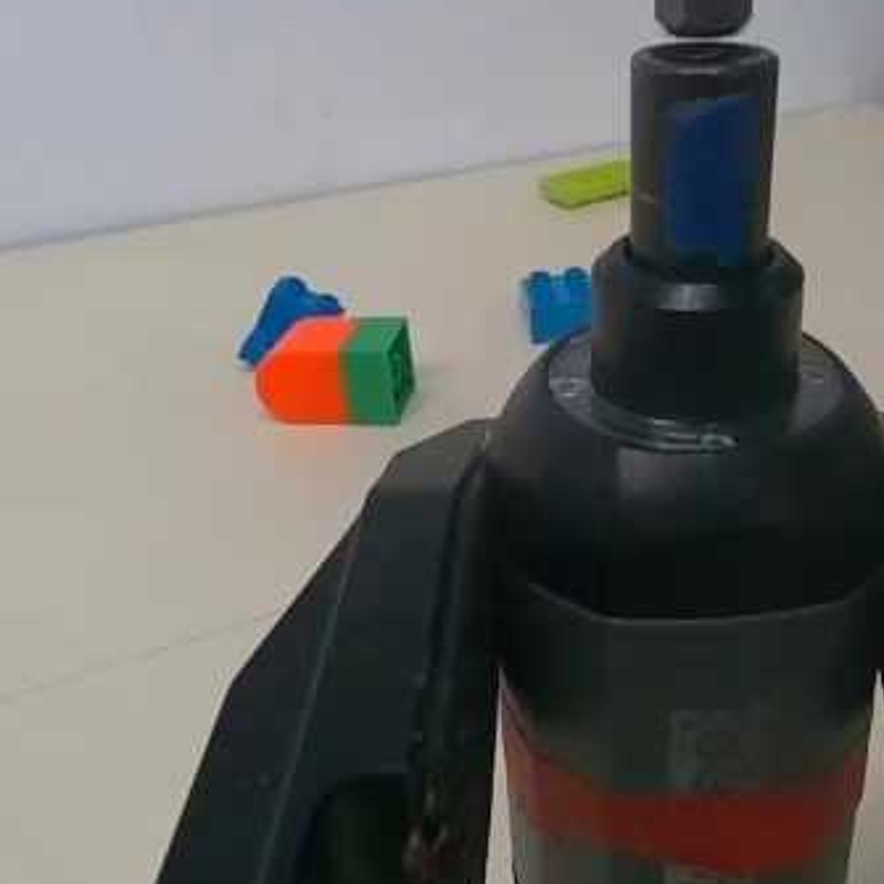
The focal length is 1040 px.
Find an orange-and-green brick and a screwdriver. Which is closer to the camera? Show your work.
Orange-and-green brick: pixel (331, 370), depth: about 36.9 cm
Screwdriver: pixel (690, 507), depth: about 7.3 cm
Comparison: 7.3 < 36.9
Closer to the camera: screwdriver
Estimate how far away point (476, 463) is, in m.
0.083
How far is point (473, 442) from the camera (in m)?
0.086
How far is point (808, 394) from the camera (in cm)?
8.0
